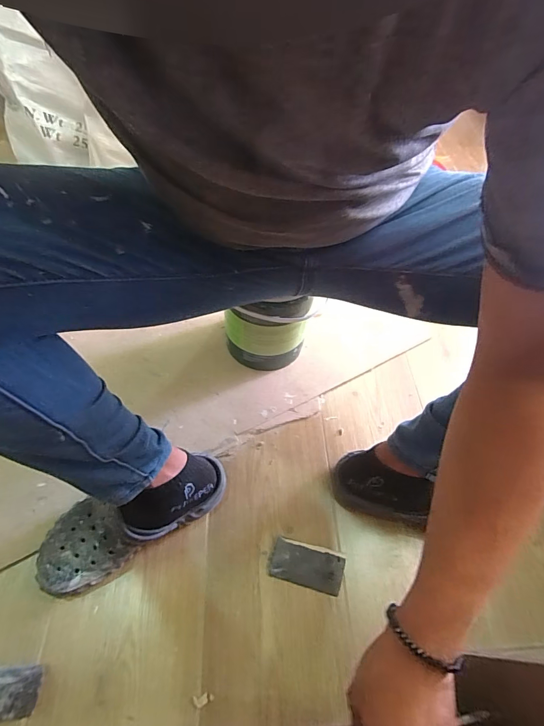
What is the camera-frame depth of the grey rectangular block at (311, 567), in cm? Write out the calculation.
Edges: (268, 555), (343, 578)
True size across the view ≈ 11.7 cm
Size in the image = √((343 - 268)² + (578 - 555)²) = 78 px
Focal length ≈ 370 px
Distance = focal length × true size / size in the image = 370 × 11.7 / 78 = 55.5 cm
